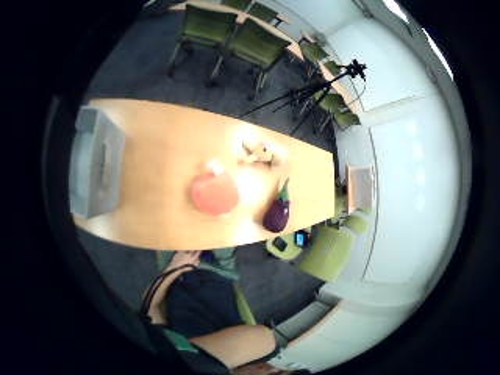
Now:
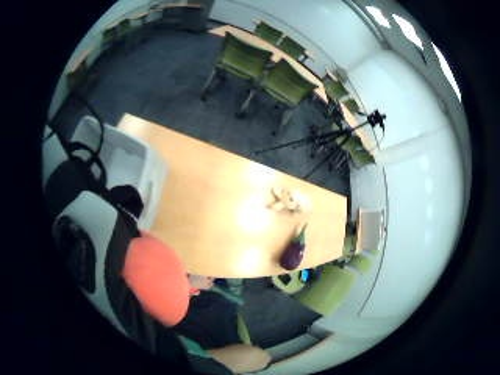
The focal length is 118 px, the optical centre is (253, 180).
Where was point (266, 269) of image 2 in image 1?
[249, 234]
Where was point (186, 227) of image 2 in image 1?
[151, 195]
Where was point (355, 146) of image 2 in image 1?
[338, 106]
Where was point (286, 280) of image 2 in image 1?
[281, 246]
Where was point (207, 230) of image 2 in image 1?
[173, 195]
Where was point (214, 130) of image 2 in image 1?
[185, 103]
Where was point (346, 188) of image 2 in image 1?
[331, 148]
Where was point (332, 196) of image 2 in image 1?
[314, 149]
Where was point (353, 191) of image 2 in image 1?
[340, 153]
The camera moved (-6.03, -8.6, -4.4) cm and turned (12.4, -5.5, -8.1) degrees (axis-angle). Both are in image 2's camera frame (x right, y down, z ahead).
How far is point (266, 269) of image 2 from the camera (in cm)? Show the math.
Match in image 1: (249, 234)
Lens distortion: too large to triangulate
Estimated depth: about 40.9 cm
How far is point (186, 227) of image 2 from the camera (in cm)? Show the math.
Match in image 1: (151, 195)
Lens distortion: too large to triangulate
Estimated depth: about 32.2 cm
